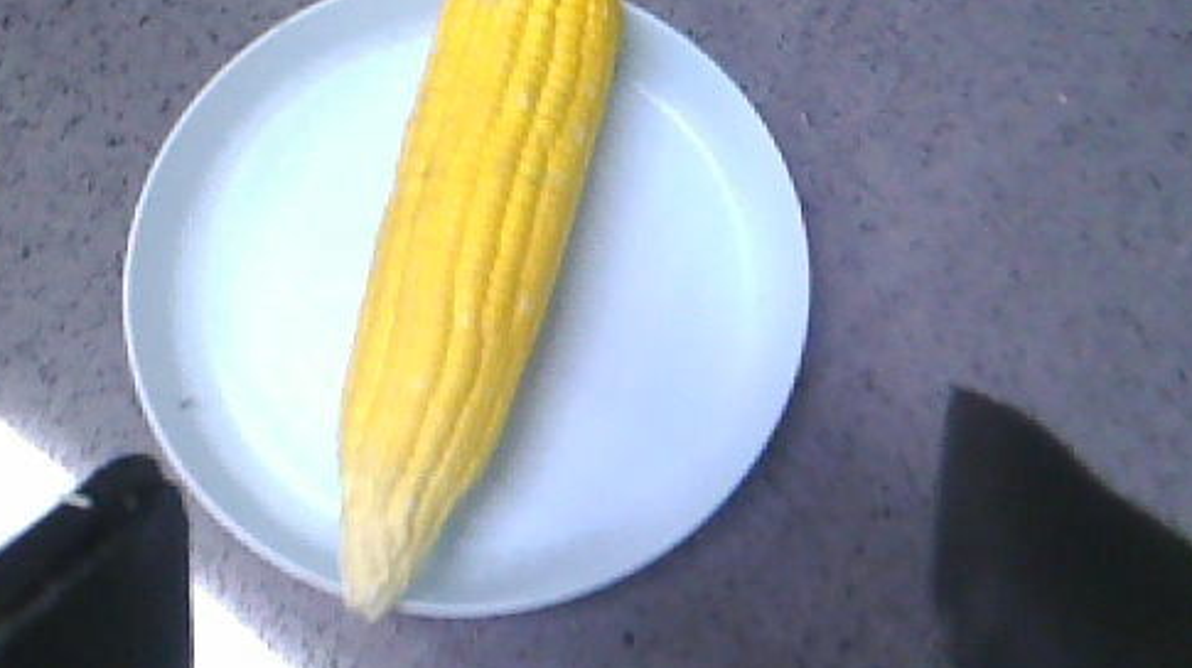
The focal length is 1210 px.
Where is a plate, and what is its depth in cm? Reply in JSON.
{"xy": [662, 372], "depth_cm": 33.4}
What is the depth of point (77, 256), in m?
0.35
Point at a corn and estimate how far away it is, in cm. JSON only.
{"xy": [509, 109], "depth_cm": 30.8}
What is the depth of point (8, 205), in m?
0.35
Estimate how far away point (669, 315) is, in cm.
34.0
